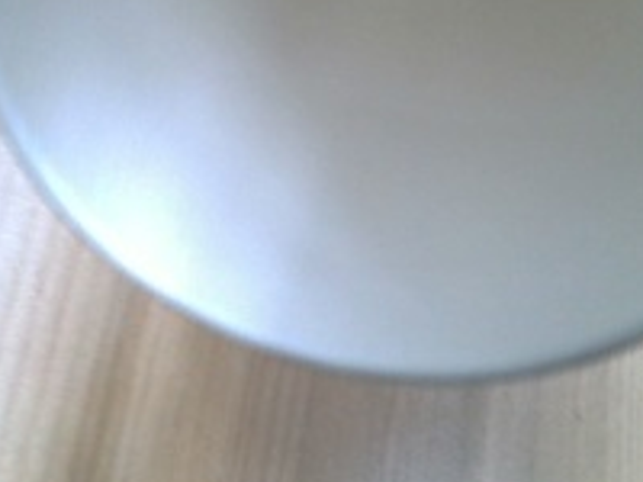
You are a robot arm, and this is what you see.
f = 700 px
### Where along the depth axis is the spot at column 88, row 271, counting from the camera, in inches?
6.8 in.

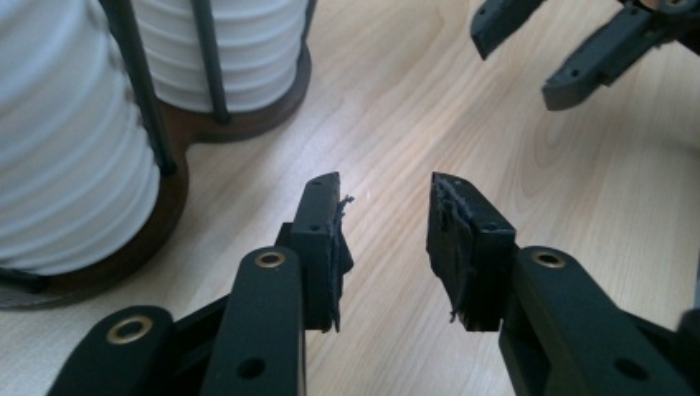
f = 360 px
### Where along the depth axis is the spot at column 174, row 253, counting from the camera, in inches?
6.3 in.

